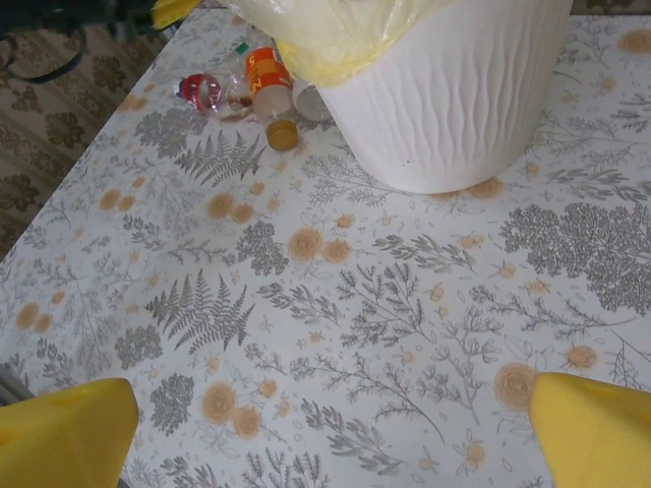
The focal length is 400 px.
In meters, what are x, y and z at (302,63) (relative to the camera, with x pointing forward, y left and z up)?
(0.301, 0.020, 0.137)

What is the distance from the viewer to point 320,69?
11.83 inches

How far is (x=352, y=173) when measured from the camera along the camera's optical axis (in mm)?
487

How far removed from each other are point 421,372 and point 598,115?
1.072 ft

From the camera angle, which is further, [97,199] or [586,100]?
[97,199]

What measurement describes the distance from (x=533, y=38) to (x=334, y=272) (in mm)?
275

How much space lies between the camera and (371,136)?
0.367 m

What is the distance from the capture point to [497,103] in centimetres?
31.7

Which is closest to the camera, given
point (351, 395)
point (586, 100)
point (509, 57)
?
point (509, 57)

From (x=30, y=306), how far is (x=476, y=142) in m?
0.639

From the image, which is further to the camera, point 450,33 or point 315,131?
point 315,131

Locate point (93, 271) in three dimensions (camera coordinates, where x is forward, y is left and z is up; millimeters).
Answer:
(563, 336, -40)

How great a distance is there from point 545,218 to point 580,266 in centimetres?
5.7

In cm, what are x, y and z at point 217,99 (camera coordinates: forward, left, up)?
(61.3, 17.3, 22.4)

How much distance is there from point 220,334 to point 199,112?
1.239 feet

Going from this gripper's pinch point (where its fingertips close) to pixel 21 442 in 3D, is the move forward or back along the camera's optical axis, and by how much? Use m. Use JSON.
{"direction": "back", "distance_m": 0.030}

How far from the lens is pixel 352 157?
497mm

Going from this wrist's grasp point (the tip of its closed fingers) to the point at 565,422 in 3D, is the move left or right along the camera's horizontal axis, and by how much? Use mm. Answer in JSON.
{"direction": "right", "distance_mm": 48}

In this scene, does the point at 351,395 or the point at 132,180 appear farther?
the point at 132,180

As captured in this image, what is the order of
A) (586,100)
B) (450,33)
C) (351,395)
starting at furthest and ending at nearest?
1. (586,100)
2. (351,395)
3. (450,33)

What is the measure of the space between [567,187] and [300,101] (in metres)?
0.319

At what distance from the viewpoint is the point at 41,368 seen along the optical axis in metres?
0.517

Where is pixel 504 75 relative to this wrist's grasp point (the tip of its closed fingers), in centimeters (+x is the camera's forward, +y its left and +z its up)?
(20.1, -13.0, 16.1)

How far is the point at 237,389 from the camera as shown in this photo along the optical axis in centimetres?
41.4

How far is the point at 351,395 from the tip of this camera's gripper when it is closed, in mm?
301

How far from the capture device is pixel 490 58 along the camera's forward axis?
10.80 inches

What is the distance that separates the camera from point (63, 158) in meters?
0.740
